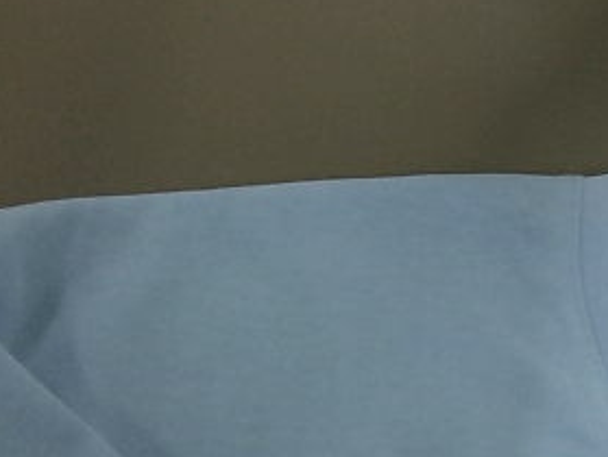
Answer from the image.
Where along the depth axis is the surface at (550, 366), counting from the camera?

About 237 mm.

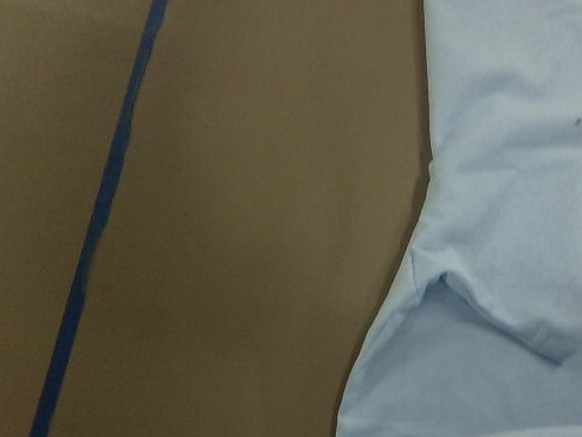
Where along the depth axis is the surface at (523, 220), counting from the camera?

About 285 mm.

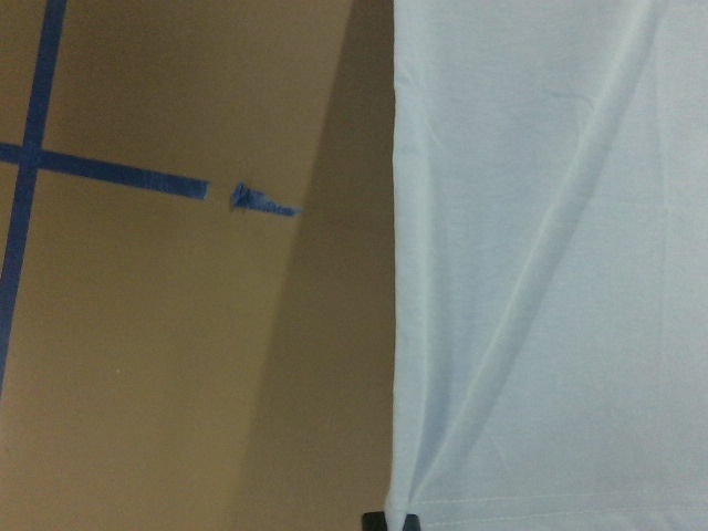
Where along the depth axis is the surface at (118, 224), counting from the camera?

About 265 mm.

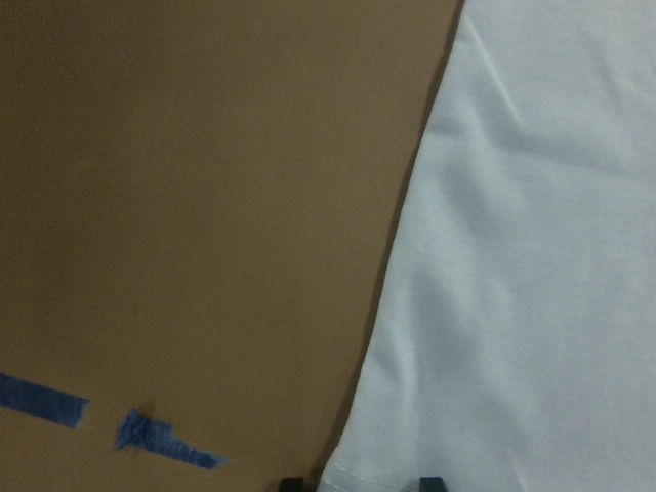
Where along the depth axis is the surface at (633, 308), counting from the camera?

About 157 mm.

